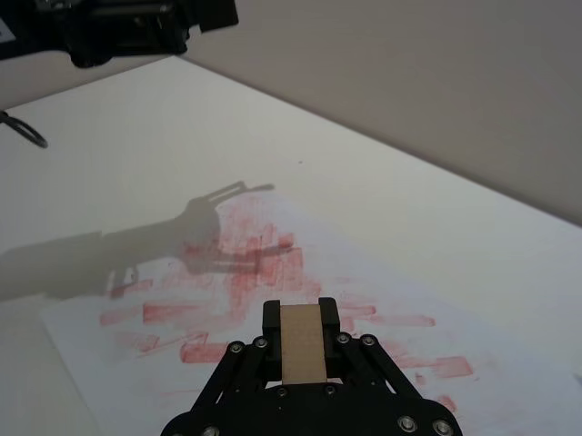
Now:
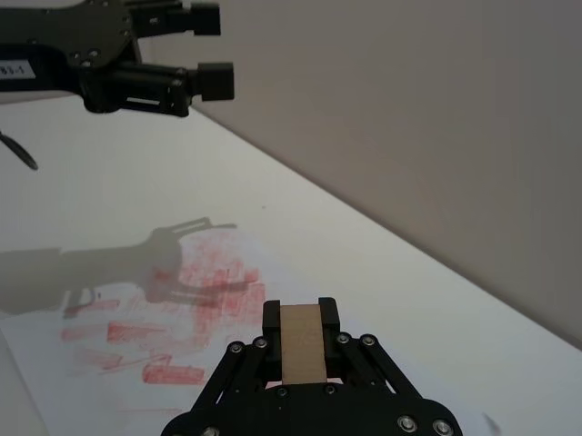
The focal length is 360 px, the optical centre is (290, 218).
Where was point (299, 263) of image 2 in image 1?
[338, 221]
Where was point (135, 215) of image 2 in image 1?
[163, 192]
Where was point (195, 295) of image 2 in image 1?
[228, 267]
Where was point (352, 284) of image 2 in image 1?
[400, 238]
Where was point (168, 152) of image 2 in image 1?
[191, 123]
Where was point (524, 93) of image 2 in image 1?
out of view
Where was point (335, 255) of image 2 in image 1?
[377, 208]
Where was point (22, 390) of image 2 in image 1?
[68, 376]
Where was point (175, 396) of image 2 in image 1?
hidden
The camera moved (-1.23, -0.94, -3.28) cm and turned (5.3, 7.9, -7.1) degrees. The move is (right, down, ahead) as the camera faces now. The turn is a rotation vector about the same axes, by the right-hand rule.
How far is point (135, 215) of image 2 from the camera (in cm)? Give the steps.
Match in image 1: (163, 192)
Lens distortion: small
Without the rotation = (163, 192) rotated by (-5.3, -7.9, 7.1) degrees = (107, 205)
Shift in x = 107 − 135 = -28 px
Pixels from centre = 107 − 290 = -183 px
Depth = (focal length × move right − pixels from centre × move ahead) / shift = (360 × (-1.23) − (-183) × (-3.28)) / (-28) = (-442.8 − 600.24) / (-28) = -1043.04 / (-28) = 37.3 cm
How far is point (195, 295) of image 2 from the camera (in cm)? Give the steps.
Match in image 1: (228, 267)
Lens distortion: small
Without the rotation = (228, 267) rotated by (-5.3, -7.9, 7.1) degrees = (166, 292)
Shift in x = 166 − 195 = -29 px
Pixels from centre = 166 − 290 = -124 px
Depth = (focal length × move right − pixels from centre × move ahead) / shift = (360 × (-1.23) − (-124) × (-3.28)) / (-29) = (-442.8 − 406.72) / (-29) = -849.52 / (-29) = 29.3 cm
